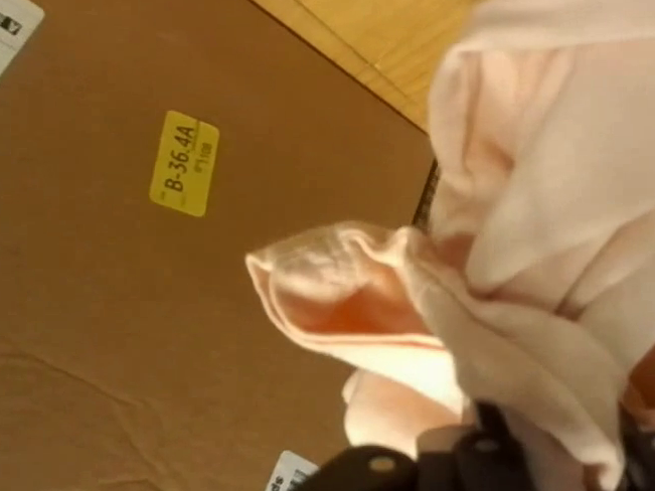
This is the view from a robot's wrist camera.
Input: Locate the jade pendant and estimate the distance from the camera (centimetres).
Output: I can't spot any jade pendant.
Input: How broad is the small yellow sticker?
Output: 2.8 cm
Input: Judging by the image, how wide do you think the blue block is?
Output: The camera can't see the blue block from here.
